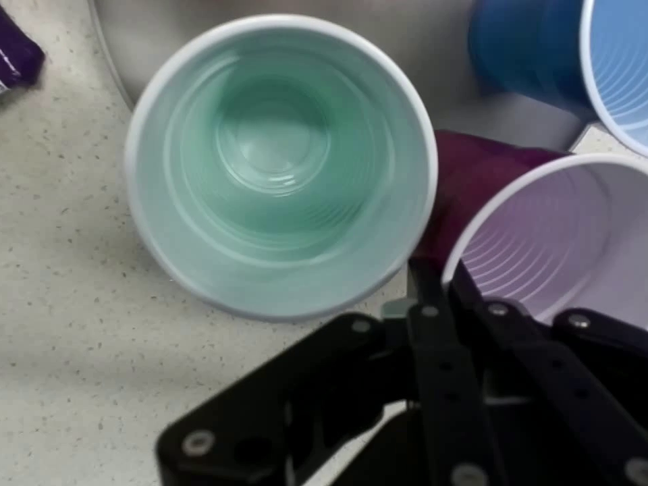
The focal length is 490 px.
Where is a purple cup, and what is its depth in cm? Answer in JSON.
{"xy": [626, 232], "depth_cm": 18.4}
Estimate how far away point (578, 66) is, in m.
0.151
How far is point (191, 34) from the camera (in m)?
0.237
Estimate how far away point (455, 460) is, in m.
0.072
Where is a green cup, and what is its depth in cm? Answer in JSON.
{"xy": [278, 136], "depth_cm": 25.7}
